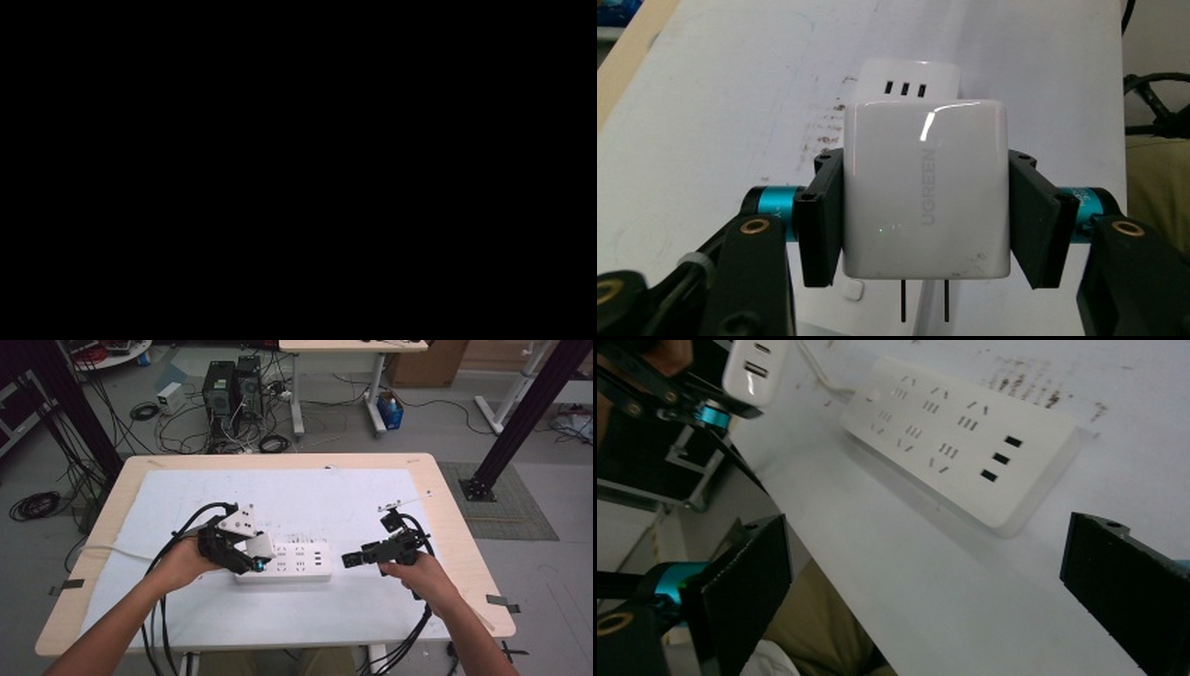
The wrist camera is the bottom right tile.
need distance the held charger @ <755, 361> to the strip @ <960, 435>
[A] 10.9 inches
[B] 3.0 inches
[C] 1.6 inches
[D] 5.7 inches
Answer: [D]
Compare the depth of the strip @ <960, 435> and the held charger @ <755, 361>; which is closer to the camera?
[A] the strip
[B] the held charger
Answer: [B]
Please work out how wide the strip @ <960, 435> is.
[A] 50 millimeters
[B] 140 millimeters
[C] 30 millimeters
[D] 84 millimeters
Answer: [D]
